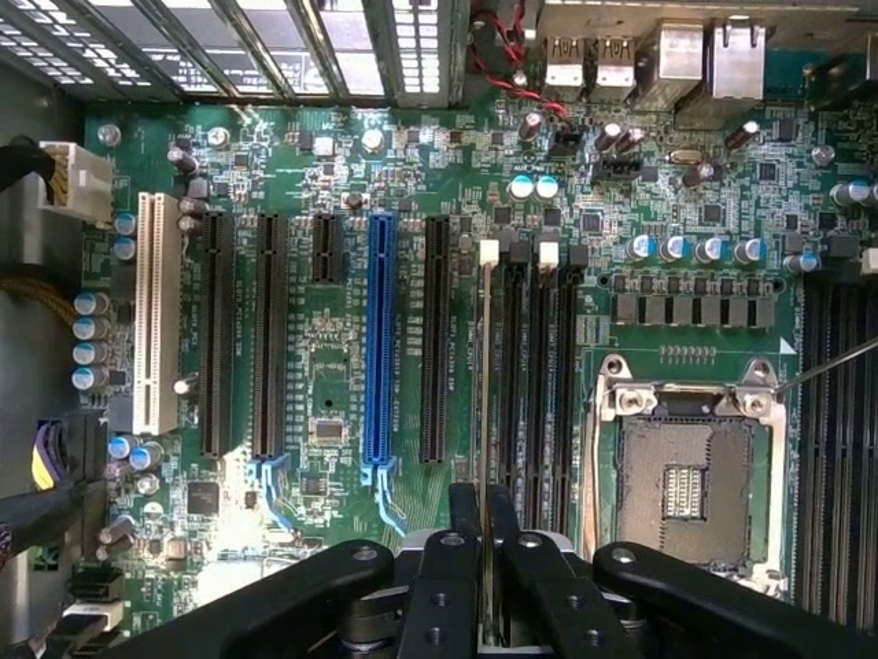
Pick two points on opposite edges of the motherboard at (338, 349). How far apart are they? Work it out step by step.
True size ≈ 26.8 cm
Edge pixels: (84, 364), (802, 323)
Apparent size = √((802 − 84)² + (364 − 323)²) = 719 px
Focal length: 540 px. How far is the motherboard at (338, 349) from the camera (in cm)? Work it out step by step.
Depth = focal length × true size / apparent size = 540 × 26.8 / 719 = 20.1 cm
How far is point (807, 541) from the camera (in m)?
0.203
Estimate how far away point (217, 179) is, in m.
0.204
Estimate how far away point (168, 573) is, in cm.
20.4
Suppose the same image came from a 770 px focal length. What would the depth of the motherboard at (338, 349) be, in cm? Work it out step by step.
Depth = focal length × true size / apparent size = 770 × 26.8 / 719 = 28.7 cm
